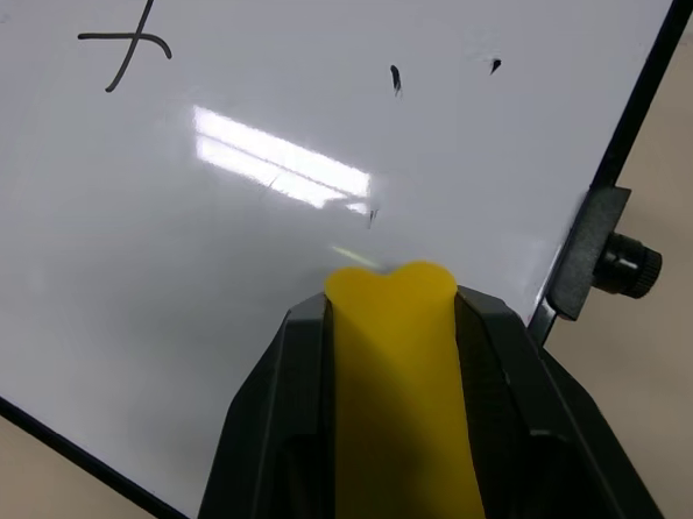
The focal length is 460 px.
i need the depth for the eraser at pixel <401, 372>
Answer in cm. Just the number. 9.0
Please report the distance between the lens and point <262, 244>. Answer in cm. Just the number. 13.1
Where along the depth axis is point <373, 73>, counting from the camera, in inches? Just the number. 5.2
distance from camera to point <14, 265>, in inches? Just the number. 5.6
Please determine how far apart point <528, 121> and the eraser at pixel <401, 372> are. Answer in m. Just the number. 0.077
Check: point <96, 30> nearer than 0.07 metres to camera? No.
